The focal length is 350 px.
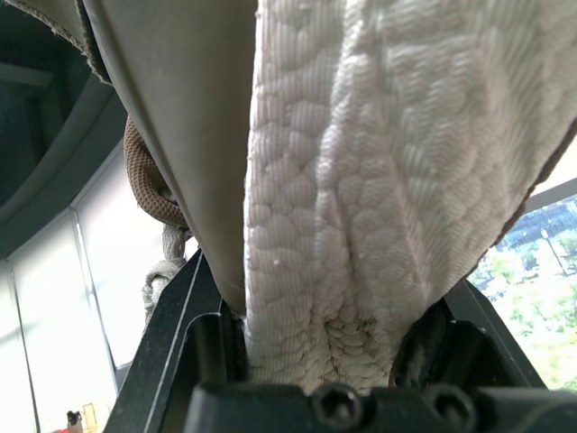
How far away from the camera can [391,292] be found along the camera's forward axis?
61mm

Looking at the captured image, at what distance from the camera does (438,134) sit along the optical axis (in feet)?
0.21

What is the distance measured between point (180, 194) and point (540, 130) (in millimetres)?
69

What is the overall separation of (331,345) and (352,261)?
23 millimetres

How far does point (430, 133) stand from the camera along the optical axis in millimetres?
63

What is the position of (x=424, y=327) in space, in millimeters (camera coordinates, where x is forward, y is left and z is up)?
(69, -26, -22)

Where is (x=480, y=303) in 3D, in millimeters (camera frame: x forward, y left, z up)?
(68, -37, -17)

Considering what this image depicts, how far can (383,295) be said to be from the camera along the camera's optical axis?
0.06 m

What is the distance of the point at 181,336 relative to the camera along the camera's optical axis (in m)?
0.06

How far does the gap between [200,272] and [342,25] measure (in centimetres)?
5.3

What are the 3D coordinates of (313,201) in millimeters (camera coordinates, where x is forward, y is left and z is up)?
(60, -4, 3)

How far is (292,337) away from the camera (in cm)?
6.5

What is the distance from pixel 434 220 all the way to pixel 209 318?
4.3cm

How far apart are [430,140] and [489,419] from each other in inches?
1.80

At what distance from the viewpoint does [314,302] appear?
62mm

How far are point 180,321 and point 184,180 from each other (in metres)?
0.03

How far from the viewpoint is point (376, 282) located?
2.40 inches

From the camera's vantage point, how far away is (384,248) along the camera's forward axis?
0.06m
